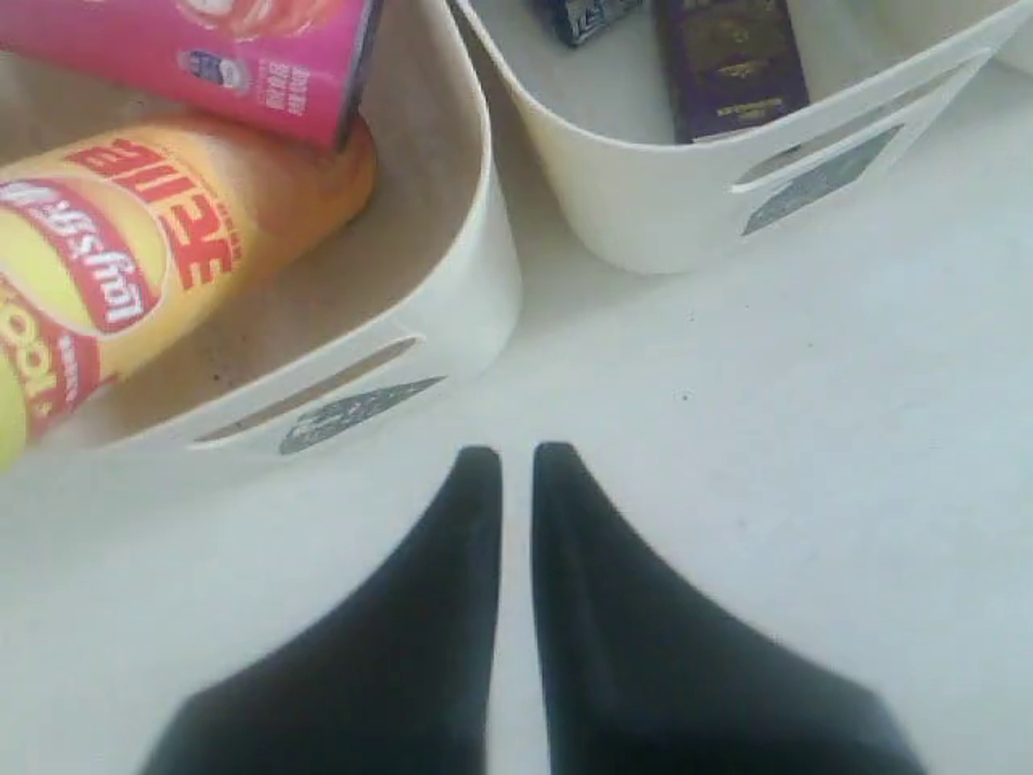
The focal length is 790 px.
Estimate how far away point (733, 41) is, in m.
0.34
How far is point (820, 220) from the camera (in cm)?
35.0
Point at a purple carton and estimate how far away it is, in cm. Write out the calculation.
Pixel: (730, 52)
Endpoints: (668, 72), (796, 49)
Size in the image = sqrt((796 - 668)^2 + (72 - 49)^2) = 130 px
Physical size: about 5.3 cm
Depth = focal length * physical size / size in the image = 790 * 5.3 / 130 = 32.2 cm
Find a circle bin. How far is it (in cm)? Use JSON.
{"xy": [654, 205], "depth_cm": 25.1}
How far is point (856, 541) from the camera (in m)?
0.31
